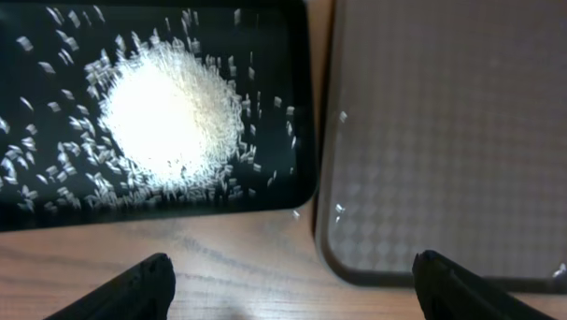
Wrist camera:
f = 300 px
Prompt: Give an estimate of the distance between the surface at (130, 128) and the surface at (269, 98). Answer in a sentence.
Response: The surface at (269, 98) lies at a distance from the surface at (130, 128) of about 121 mm.

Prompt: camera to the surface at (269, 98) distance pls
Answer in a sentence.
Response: Seen from the camera, the surface at (269, 98) lies at a depth of 274 mm.

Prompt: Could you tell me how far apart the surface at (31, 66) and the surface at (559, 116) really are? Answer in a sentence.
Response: In the real scene, the surface at (31, 66) and the surface at (559, 116) are separated by 504 mm, point to point.

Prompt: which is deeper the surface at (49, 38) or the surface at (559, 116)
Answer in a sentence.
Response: In terms of distance to the camera, between the surface at (49, 38) and the surface at (559, 116) the larger belongs to the surface at (559, 116).

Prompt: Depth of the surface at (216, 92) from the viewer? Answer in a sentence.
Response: The scene depth at the surface at (216, 92) is 263 mm.

